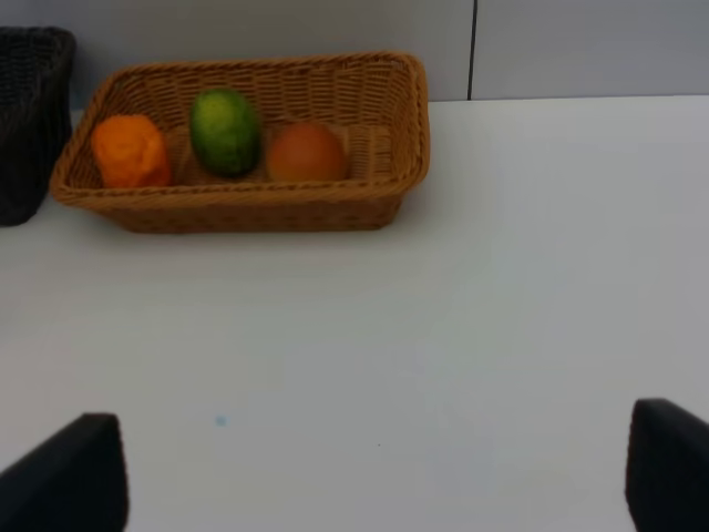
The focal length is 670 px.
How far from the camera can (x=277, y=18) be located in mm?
614

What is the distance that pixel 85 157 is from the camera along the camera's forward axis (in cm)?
55.2

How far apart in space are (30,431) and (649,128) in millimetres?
563

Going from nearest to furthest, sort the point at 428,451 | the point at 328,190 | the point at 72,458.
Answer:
the point at 72,458 < the point at 428,451 < the point at 328,190

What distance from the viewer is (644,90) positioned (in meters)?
0.645

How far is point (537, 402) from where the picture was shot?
427mm

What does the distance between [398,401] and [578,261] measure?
0.184m

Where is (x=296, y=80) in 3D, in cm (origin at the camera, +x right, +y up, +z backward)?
(-5.3, 17.8, -62.4)

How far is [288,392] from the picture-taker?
0.446 m

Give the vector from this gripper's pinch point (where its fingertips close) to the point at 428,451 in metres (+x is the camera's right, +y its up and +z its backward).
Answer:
(0.041, -0.079, -0.289)

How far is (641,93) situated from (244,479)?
0.514 metres

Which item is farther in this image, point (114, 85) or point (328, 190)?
point (114, 85)

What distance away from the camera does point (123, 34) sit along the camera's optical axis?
0.635 m

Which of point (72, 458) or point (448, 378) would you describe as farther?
point (448, 378)

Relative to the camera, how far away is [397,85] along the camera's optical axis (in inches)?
24.09

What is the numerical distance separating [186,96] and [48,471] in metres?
0.585

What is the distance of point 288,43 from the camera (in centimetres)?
63.2

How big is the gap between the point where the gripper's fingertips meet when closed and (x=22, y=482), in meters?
0.057

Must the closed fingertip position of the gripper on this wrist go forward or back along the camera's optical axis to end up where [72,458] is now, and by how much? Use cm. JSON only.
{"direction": "back", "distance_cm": 2.0}

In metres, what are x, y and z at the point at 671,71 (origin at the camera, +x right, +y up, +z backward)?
(0.297, 0.186, -0.628)

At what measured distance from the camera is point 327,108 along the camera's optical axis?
63.5 cm

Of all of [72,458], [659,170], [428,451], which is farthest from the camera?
[659,170]

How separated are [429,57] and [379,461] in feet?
1.292

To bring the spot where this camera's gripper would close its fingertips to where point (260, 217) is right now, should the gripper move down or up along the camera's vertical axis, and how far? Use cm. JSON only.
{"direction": "up", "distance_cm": 7.3}

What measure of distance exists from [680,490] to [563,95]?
1.999ft

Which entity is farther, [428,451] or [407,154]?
[407,154]

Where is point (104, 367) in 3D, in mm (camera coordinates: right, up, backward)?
(-175, -67, -473)
